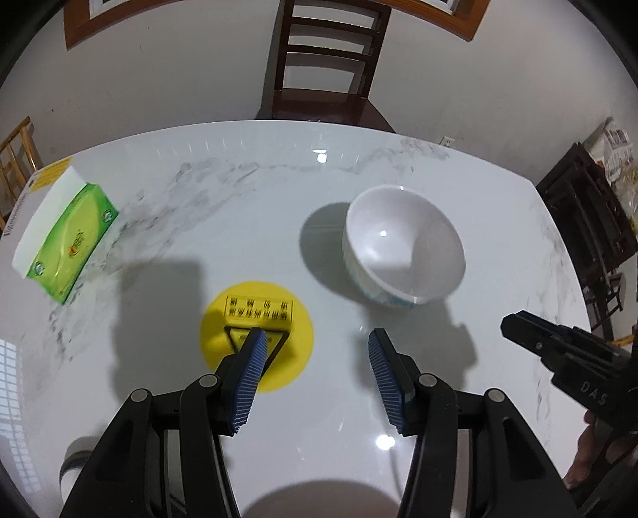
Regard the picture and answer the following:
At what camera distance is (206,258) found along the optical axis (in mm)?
220

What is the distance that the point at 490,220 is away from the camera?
12.70 inches

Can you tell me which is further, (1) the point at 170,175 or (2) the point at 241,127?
(2) the point at 241,127

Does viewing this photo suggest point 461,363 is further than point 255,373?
Yes

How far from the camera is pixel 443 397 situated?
0.208ft

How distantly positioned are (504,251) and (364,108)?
67.4 centimetres

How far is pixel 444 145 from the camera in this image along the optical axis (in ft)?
3.443

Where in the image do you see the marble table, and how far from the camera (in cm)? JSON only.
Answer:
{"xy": [240, 224], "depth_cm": 24.2}

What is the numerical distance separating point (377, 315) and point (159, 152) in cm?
36.6

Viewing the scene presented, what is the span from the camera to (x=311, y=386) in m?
0.187

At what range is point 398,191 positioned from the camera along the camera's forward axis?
0.216m

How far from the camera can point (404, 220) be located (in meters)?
0.242

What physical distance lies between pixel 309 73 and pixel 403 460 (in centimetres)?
101.5

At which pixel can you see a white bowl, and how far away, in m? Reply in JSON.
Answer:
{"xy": [403, 246], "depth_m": 0.263}

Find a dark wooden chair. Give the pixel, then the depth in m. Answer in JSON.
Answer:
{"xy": [319, 102], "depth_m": 0.676}

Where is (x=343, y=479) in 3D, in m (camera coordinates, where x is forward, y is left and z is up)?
(0.152, -0.021, -0.178)

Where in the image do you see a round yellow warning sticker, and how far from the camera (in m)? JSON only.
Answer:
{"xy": [298, 337], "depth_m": 0.204}

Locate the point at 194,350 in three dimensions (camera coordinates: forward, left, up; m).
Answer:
(0.183, 0.105, -0.068)

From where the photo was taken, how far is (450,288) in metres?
0.180

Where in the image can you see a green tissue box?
(71, 242)

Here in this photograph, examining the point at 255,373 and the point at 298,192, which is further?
the point at 298,192

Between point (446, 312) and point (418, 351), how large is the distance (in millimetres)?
57
